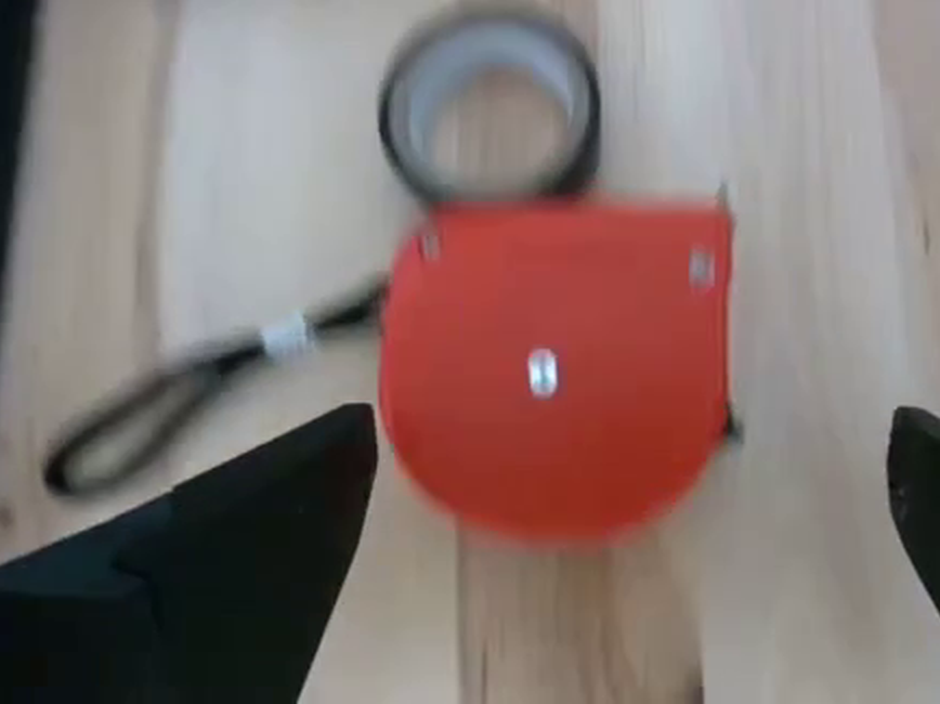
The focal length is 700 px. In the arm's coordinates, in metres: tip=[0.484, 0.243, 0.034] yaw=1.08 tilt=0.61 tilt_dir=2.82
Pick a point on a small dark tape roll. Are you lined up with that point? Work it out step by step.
Small dark tape roll: at (492, 120)
Spot straight below the gripper: (638, 444)
Offset right in the picture ≈ -0.029 m
Offset up in the picture ≈ 0.069 m
Picture right, in the arm's axes = (cos(yaw), sin(yaw)) = (cos(1.08), sin(1.08)) = (0.471, 0.882)
Picture up, in the arm's axes = (-sin(yaw), cos(yaw)) = (-0.882, 0.471)
Move = offset right × picture right + offset up × picture up = -0.029 × (0.471, 0.882) + 0.069 × (-0.882, 0.471) = (-0.075, 0.007) m
Target = tip + move = (0.484, 0.243) + (-0.075, 0.007) = (0.409, 0.250) m
Distance to move = √((-0.075)² + 0.007²) = 0.075 m
Lined up (within 0.02 m)? 0.075 ≥ 0.02, so no
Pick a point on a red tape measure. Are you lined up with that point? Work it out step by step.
Red tape measure: at (551, 367)
Spot straight below the gripper: (638, 444)
Offset right in the picture ≈ -0.014 m
Offset up in the picture ≈ 0.013 m
Picture right, in the arm's axes = (cos(yaw), sin(yaw)) = (cos(1.08), sin(1.08)) = (0.471, 0.882)
Picture up, in the arm's axes = (-sin(yaw), cos(yaw)) = (-0.882, 0.471)
Move = offset right × picture right + offset up × picture up = -0.014 × (0.471, 0.882) + 0.013 × (-0.882, 0.471) = (-0.018, -0.006) m
Target = tip + move = (0.484, 0.243) + (-0.018, -0.006) = (0.466, 0.237) m
Distance to move = √((-0.018)² + (-0.006)²) = 0.019 m
Lined up (within 0.02 m)? 0.019 < 0.02, so yes
